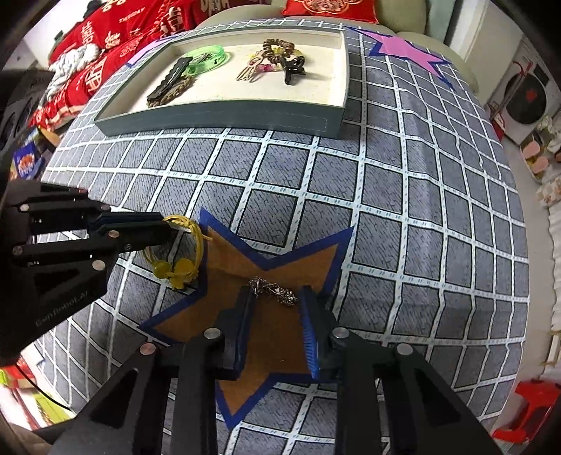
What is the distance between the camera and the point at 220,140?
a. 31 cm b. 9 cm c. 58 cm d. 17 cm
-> d.
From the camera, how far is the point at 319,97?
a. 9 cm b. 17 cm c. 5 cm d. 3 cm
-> b.
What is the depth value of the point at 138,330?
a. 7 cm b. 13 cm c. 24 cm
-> b.
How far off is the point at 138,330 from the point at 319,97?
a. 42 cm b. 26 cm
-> b.
